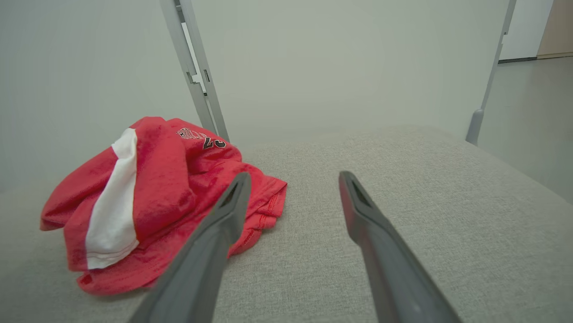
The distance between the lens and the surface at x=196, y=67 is 67.7 centimetres.
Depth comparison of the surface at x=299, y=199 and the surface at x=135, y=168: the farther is the surface at x=299, y=199.
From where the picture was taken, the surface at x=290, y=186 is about 31.9 centimetres away.
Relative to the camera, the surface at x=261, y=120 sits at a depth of 76.4 centimetres.
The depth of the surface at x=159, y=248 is 21.7 centimetres.
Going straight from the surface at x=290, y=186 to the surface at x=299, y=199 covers 3.2 centimetres.
